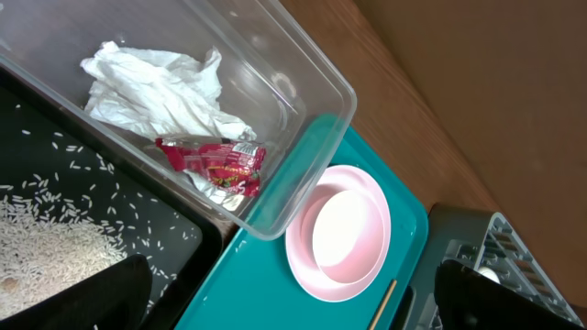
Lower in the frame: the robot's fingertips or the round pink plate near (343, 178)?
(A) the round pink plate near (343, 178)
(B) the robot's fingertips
B
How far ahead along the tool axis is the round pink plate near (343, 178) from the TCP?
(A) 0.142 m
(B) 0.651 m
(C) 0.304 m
C
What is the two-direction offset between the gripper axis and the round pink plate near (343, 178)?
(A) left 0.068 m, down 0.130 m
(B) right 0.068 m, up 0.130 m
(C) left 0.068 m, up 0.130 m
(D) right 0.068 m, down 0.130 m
D
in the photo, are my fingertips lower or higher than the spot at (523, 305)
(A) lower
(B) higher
B
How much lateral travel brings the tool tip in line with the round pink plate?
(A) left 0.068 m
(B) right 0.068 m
B
